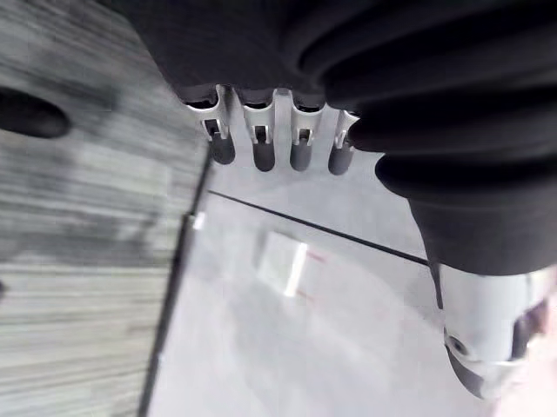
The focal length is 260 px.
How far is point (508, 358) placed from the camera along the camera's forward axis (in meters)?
0.109

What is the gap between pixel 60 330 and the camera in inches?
21.86

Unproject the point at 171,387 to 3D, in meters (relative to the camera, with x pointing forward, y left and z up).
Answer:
(0.671, 0.290, -0.437)

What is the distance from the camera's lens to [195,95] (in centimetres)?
9.5

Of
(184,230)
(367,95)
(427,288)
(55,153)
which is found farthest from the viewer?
(184,230)

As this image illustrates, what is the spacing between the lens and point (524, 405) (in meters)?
0.207

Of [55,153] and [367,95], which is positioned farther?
[55,153]

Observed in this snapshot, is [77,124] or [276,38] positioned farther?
[77,124]

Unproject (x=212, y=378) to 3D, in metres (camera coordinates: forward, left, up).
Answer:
(0.533, 0.147, -0.327)

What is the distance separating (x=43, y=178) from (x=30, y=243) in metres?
0.124

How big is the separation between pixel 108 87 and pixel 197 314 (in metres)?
0.509

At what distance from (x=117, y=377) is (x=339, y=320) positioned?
664 millimetres

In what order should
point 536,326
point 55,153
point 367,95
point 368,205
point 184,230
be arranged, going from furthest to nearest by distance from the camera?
point 184,230, point 55,153, point 368,205, point 536,326, point 367,95

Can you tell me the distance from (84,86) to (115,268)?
1.223 feet

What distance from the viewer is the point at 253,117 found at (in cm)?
13.0

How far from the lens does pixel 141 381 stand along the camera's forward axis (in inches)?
28.26

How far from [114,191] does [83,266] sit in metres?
0.170

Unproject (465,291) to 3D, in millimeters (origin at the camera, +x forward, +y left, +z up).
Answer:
(88, -60, -25)

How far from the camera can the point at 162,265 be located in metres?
0.662

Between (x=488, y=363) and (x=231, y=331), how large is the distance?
463 millimetres

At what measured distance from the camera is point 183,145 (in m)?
0.618

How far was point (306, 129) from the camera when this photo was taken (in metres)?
0.138

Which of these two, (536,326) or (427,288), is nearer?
(536,326)
